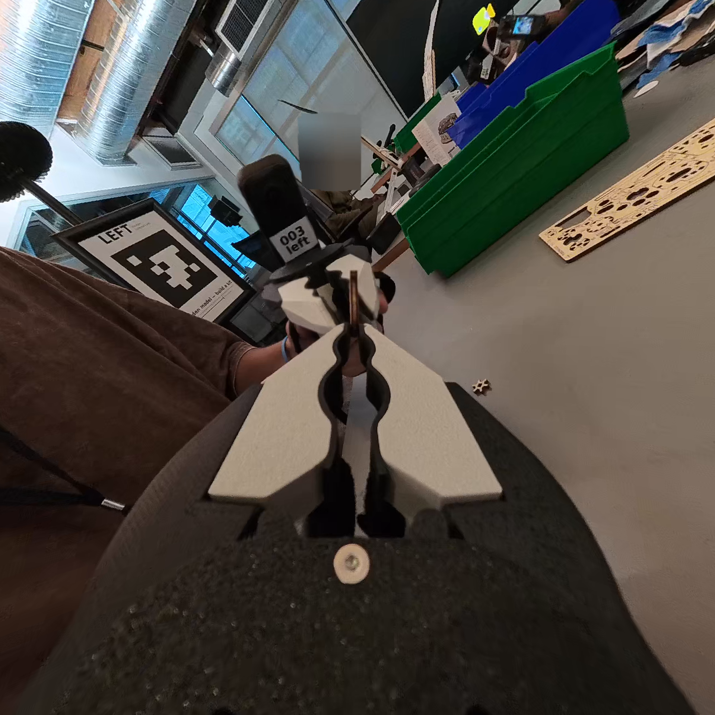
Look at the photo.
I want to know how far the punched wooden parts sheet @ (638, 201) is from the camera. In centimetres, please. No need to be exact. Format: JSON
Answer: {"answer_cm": 28}
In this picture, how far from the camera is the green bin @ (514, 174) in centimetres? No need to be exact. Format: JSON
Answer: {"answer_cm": 38}
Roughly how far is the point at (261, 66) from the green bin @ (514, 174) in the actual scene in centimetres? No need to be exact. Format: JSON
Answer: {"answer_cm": 537}
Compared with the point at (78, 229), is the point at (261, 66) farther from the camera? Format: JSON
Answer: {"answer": true}
